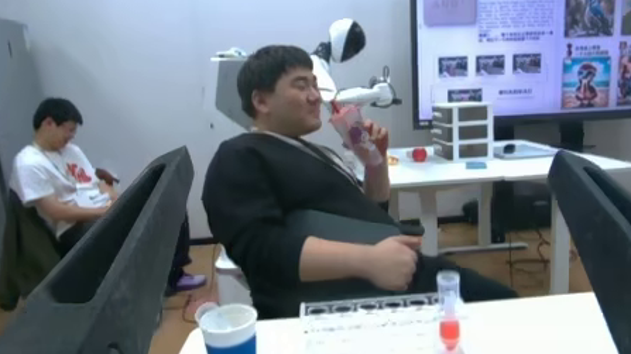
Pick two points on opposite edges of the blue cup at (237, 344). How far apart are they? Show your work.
Real size ≈ 6.5 cm
Endpoints: (205, 344), (256, 344)
Apparent size = 256 - 205 = 51 px
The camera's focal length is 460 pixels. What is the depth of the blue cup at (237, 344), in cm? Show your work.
Depth = focal length * real size / apparent size = 460 * 6.5 / 51 = 58.6 cm
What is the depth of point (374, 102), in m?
1.89
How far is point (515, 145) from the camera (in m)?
2.43
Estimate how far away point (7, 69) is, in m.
2.97
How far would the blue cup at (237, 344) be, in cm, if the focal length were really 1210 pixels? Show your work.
Depth = focal length * real size / apparent size = 1210 * 6.5 / 51 = 154.2 cm
